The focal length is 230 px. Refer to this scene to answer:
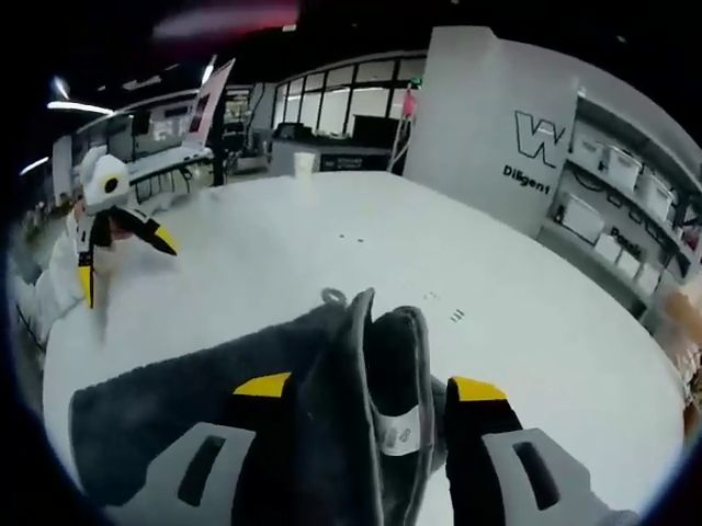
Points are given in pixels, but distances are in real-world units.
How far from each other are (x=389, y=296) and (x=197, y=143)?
0.585m

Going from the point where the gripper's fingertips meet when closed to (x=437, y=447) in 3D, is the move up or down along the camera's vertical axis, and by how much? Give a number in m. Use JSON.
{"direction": "down", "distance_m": 0.074}

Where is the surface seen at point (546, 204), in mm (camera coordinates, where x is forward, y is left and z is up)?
(1684, -1791, 672)

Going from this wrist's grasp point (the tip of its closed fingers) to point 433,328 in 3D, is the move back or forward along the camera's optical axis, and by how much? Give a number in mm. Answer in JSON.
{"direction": "forward", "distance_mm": 124}

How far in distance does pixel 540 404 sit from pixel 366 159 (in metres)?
2.571

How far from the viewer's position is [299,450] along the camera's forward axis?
11.7cm

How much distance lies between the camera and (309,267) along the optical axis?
1.014ft

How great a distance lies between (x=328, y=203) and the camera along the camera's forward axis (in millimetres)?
533

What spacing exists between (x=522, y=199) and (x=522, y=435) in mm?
2515

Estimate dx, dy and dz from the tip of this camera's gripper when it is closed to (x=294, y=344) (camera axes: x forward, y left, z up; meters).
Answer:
(0.060, 0.072, -0.007)

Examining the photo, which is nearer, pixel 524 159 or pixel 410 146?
pixel 524 159

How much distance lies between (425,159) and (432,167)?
0.462 feet

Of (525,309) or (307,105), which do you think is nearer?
(525,309)

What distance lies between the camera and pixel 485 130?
1859 millimetres

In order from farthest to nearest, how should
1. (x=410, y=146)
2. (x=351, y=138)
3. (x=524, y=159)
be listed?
(x=351, y=138) → (x=410, y=146) → (x=524, y=159)

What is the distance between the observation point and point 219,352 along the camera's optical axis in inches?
6.51

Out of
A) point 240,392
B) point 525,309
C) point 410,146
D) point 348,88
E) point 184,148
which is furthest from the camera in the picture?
point 348,88

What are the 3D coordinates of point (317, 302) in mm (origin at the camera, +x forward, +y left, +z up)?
(257, 53, -34)

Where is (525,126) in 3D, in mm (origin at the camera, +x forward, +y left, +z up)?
(1532, -1604, 1455)

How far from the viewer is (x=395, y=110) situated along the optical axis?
302.6cm

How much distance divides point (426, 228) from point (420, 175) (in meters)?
2.413

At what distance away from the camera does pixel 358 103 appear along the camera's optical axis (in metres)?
3.448

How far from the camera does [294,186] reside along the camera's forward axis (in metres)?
0.614

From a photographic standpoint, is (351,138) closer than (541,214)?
No

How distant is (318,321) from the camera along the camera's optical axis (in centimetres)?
20.9

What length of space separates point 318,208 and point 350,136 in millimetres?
3567

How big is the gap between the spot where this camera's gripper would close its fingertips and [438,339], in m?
0.131
